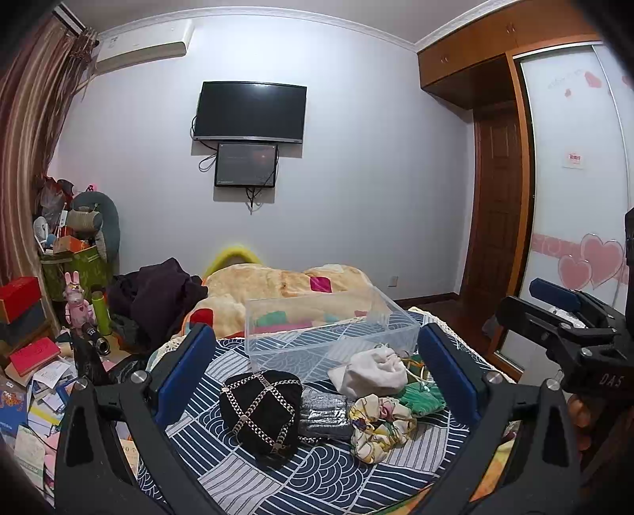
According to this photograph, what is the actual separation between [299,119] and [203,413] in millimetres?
1649

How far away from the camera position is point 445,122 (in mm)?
1848

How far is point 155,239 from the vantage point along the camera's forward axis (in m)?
1.42

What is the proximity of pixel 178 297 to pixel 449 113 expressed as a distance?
261.7 cm

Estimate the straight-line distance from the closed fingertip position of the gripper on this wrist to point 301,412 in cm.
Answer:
18.5

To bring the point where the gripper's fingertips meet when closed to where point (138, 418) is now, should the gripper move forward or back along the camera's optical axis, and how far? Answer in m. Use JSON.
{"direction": "back", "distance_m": 0.086}

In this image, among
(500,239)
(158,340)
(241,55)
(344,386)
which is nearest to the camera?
(344,386)

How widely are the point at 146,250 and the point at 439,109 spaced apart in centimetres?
275.9

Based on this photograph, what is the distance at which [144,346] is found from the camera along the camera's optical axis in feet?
1.99

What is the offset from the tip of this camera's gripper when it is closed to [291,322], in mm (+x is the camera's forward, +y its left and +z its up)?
(329, 49, -93)

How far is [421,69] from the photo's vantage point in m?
1.63

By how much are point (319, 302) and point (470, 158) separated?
2.46 metres

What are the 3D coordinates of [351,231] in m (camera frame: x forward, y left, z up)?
(1.819, -0.255, 0.187)

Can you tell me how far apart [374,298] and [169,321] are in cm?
60.4

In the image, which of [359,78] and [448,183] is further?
[448,183]

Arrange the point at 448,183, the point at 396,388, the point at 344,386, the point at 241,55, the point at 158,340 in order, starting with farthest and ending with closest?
the point at 448,183, the point at 241,55, the point at 158,340, the point at 344,386, the point at 396,388

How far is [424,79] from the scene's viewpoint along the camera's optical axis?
1.62 metres

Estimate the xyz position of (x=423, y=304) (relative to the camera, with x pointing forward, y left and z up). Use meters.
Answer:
(2.201, -1.040, -0.467)

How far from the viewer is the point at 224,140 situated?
4.480 ft

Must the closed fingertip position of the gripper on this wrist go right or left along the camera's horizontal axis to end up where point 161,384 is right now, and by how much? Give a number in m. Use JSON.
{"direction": "left", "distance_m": 0.054}

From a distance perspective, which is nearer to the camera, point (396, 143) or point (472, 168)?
point (396, 143)

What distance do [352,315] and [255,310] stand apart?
0.20 m

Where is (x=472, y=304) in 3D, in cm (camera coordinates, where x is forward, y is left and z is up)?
(205.4, -156.1, -47.9)

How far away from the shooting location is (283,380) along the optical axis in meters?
0.26

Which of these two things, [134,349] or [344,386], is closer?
[344,386]

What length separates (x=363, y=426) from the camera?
0.20m

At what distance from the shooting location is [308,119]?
1.53 metres
